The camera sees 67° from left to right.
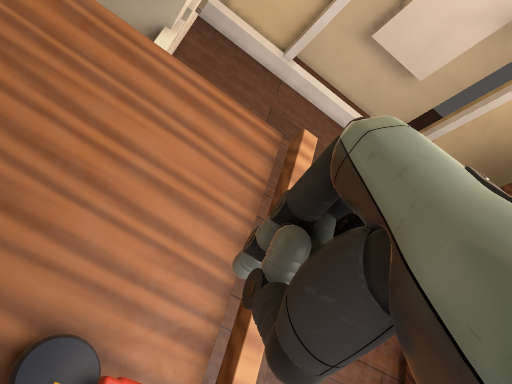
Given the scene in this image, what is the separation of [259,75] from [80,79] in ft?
5.740

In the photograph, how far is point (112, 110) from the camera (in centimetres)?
50.8

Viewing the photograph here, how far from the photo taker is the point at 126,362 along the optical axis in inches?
16.12

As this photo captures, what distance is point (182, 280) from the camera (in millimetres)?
476

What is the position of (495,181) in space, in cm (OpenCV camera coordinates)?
(156.7, -6.9, 254.1)

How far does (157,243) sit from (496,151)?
2.466 metres

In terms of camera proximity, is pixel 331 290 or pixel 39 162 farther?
pixel 39 162

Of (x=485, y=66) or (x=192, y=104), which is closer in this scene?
(x=192, y=104)

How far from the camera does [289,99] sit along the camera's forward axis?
2.224 metres

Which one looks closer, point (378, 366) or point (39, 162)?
point (39, 162)

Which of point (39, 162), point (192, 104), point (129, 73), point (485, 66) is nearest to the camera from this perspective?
point (39, 162)

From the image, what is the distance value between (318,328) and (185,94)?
0.530 m

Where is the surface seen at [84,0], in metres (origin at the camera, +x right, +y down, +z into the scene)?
(-0.241, -0.270, 0.547)

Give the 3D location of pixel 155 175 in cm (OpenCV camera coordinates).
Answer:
(-13.1, -2.2, 50.8)

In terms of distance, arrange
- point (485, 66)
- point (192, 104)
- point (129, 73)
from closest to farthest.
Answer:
point (129, 73) < point (192, 104) < point (485, 66)

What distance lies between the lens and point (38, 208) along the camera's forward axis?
417 millimetres

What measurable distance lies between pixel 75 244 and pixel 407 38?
2.071 metres

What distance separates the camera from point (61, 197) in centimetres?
43.4

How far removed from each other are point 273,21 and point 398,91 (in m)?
0.887

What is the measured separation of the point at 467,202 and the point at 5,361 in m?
0.415

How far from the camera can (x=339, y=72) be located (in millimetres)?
2383

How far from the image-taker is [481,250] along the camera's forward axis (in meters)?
0.073

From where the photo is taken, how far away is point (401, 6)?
1.947 m
